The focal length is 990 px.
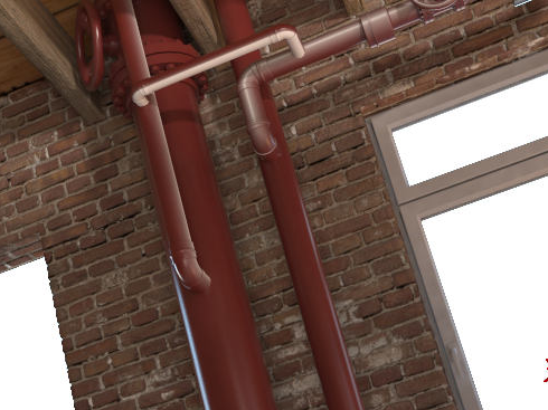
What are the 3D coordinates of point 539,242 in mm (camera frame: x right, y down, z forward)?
(970, 140, 3628)

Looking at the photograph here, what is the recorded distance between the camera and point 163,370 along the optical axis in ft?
12.3

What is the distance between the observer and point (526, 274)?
360 cm

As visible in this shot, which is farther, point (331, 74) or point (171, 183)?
point (331, 74)

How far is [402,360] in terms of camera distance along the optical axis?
3514 mm

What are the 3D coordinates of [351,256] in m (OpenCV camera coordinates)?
(0.29, 0.19, 3.72)

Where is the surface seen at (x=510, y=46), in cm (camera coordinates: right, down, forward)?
(89, -59, 384)

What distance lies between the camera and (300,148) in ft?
12.9

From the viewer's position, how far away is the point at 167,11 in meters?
4.03

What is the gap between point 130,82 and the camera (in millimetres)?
3712

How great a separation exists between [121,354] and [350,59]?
4.83 ft

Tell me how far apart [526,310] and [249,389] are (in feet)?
3.43

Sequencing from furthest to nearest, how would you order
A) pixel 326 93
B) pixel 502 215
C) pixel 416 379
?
1. pixel 326 93
2. pixel 502 215
3. pixel 416 379

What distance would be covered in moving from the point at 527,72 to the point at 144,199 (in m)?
1.57

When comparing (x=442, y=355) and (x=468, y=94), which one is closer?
(x=442, y=355)

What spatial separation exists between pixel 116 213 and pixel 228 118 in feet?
1.95

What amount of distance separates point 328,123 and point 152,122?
0.73 meters

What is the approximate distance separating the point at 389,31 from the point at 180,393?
59.8 inches

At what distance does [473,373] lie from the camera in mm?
3517

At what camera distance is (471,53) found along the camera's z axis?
3882 mm

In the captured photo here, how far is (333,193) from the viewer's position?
3.83 meters

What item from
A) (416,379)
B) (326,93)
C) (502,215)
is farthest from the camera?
(326,93)

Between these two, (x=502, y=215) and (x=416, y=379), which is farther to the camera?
(x=502, y=215)
